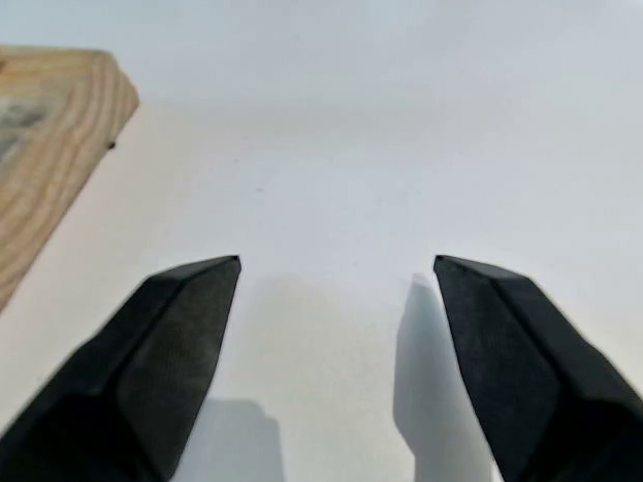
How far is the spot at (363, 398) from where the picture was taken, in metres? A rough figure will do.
0.09 metres
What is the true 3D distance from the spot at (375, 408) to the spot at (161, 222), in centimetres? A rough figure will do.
10 centimetres
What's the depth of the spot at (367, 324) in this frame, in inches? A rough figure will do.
4 inches
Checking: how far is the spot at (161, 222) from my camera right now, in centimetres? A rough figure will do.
13 centimetres
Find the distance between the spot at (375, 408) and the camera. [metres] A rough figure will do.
0.09 metres
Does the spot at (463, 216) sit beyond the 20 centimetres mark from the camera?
No
